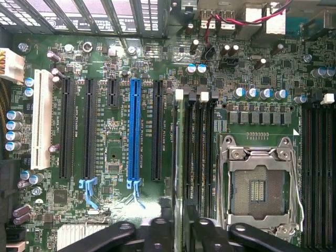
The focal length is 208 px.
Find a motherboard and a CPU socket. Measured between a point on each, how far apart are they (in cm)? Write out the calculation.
Motherboard: pixel (116, 158), depth ≈ 19.2 cm
CPU socket: pixel (260, 183), depth ≈ 19.4 cm
Gap across the image ≈ 13.7 cm
Depth gap = 19.4 - 19.2 = 0.2 cm
Total distance = sqrt(gap across the image^2 + depth gap^2) = sqrt(13.7^2 + 0.2^2) = 13.7 cm
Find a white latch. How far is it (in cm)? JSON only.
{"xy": [179, 94], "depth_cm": 17.8}
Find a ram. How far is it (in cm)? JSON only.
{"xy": [179, 158], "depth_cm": 18.9}
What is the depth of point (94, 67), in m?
0.194
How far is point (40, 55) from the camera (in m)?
0.192
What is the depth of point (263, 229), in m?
0.191
